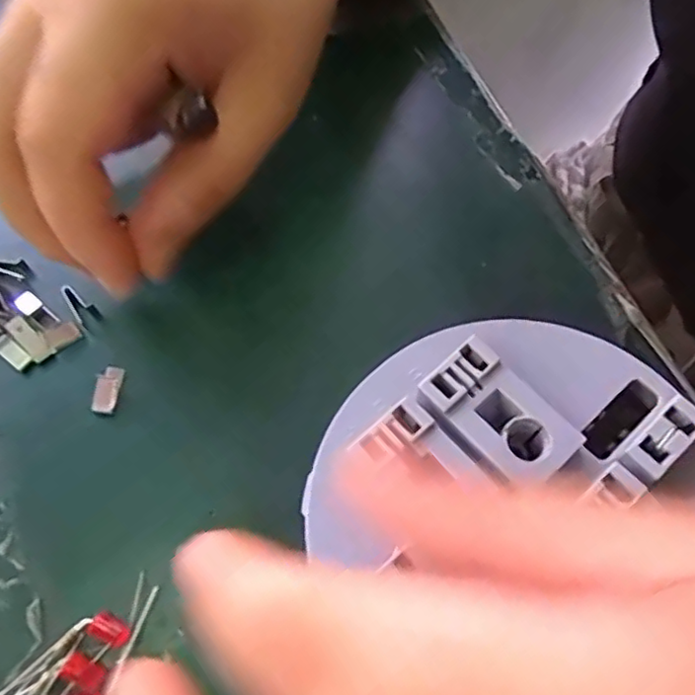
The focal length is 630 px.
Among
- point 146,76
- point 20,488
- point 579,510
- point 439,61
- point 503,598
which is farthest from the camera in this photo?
point 439,61

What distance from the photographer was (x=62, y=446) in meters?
0.175

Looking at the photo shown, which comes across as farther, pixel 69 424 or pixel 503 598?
pixel 69 424

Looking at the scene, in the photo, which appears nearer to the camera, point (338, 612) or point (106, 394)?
point (338, 612)

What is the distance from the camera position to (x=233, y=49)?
0.158m

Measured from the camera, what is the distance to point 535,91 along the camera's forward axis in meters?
1.284

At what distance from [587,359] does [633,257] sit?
175mm

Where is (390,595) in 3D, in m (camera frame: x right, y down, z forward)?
(0.005, 0.031, 0.079)

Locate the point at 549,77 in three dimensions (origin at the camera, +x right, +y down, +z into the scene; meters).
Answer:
(0.410, -0.549, 1.272)

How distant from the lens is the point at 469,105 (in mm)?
225

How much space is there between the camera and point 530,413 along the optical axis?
154mm

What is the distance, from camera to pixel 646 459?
14.7 cm

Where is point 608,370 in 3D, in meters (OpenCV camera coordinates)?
(0.069, 0.006, 0.165)

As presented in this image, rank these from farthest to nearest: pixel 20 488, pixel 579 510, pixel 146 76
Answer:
pixel 20 488 > pixel 146 76 > pixel 579 510

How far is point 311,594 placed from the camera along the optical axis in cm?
8.2

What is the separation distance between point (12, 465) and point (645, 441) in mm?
165

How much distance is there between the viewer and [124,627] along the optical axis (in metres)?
0.153

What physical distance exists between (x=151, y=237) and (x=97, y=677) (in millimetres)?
110

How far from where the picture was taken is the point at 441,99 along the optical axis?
226 millimetres

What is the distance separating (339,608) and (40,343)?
141 millimetres

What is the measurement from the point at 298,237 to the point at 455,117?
7.3cm
